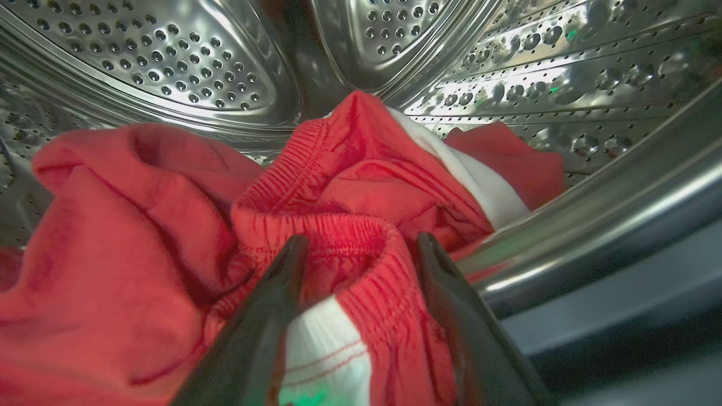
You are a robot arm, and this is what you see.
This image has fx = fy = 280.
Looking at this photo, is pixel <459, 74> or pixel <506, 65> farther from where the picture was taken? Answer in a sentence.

Pixel <459, 74> lies farther out.

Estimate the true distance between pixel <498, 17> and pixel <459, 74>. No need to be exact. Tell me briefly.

Around 3 inches, point to point.

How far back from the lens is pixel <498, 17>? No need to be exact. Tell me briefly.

12 inches.

